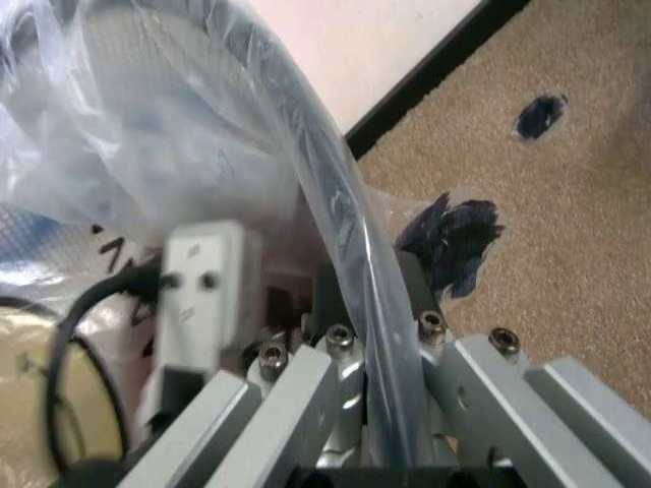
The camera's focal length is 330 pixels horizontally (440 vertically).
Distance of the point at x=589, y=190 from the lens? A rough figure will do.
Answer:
38 cm.
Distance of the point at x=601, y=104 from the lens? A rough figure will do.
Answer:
39 cm.
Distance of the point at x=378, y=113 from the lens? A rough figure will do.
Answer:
52 cm.
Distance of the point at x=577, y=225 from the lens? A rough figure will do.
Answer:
37 cm.
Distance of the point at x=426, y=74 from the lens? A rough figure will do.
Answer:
50 cm.
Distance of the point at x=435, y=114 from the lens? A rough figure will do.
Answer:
51 cm.
